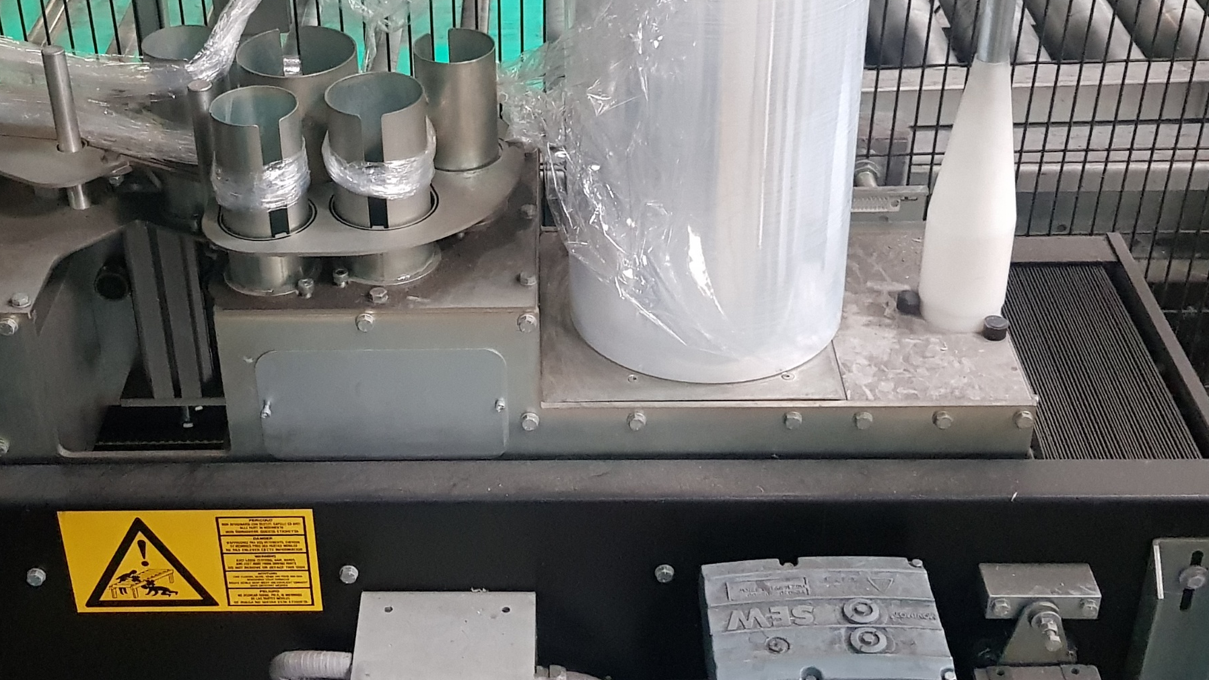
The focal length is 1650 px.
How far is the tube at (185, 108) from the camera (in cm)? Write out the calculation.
Edge pixels: (171, 26), (196, 219)
Real size: about 17.5 cm
Apparent size = sqrt((196 - 171)^2 + (219 - 26)^2) = 195 px
Distance = focal length * real size / apparent size = 1650 * 17.5 / 195 = 148.1 cm
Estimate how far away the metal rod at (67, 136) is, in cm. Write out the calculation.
Edge pixels: (52, 45), (80, 209)
Real size: about 15.0 cm
Apparent size = sqrt((80 - 52)^2 + (209 - 45)^2) = 166 px
Distance = focal length * real size / apparent size = 1650 * 15.0 / 166 = 149.1 cm
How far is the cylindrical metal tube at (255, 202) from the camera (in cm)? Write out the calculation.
Edge pixels: (247, 86), (275, 293)
Real size: about 17.3 cm
Apparent size = sqrt((275 - 247)^2 + (293 - 86)^2) = 209 px
Distance = focal length * real size / apparent size = 1650 * 17.3 / 209 = 136.6 cm
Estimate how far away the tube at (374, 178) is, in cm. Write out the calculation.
Edge pixels: (379, 72), (382, 284)
Real size: about 17.7 cm
Apparent size = sqrt((382 - 379)^2 + (284 - 72)^2) = 212 px
Distance = focal length * real size / apparent size = 1650 * 17.7 / 212 = 137.8 cm
